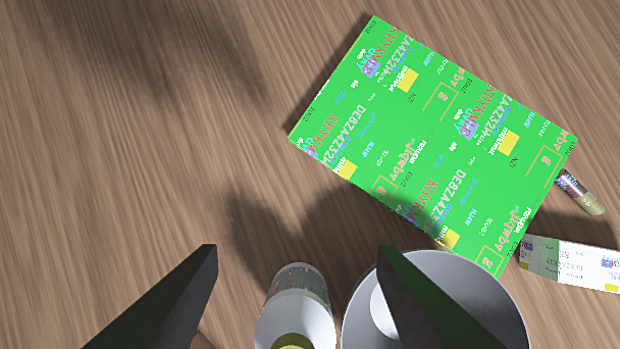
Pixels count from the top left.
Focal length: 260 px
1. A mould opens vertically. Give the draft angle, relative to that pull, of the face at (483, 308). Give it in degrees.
28
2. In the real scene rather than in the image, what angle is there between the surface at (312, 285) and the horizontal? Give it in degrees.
90
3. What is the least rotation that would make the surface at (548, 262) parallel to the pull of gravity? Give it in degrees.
0
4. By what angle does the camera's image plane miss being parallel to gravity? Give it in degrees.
87
